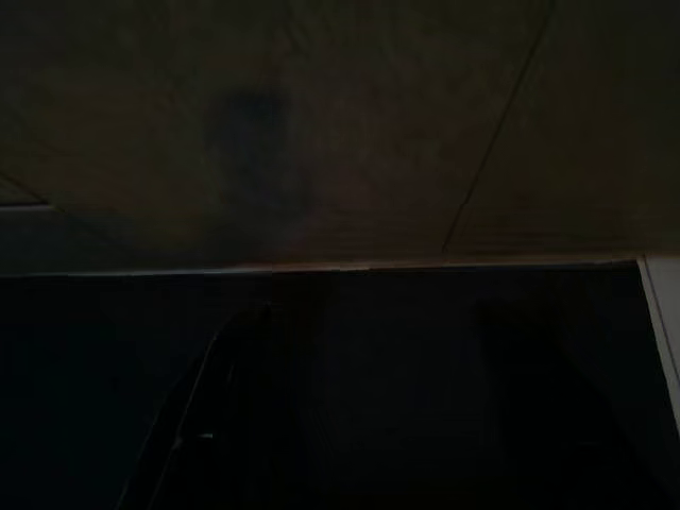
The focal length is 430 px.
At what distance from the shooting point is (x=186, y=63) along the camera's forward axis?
10.65 inches

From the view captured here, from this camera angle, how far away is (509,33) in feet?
0.823

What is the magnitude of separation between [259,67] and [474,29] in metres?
0.132

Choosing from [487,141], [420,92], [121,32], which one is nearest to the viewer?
[121,32]

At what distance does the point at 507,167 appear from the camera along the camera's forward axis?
38.2 cm

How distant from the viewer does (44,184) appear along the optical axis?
0.411 meters

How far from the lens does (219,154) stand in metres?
0.360

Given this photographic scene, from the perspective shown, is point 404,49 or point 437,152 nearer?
point 404,49

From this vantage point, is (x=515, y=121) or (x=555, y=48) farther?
(x=515, y=121)

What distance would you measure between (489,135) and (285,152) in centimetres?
16.6

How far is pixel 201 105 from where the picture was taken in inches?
11.99

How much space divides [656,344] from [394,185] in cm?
53.1

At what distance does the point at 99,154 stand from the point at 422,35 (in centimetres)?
28.0

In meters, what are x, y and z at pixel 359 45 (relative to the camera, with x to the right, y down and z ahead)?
(0.012, -0.123, 0.259)

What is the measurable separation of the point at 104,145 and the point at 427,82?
0.854 feet

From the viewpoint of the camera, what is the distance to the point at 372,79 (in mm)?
284

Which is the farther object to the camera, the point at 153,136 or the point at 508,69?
the point at 153,136

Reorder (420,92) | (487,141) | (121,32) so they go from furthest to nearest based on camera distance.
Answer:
(487,141) > (420,92) > (121,32)

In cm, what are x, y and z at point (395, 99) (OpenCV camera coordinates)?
(4.0, -10.5, 30.2)

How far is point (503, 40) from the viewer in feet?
0.839

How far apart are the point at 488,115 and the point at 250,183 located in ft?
0.711

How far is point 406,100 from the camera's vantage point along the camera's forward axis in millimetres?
304

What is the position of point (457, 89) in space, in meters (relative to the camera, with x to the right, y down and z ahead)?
(0.081, -0.108, 0.294)
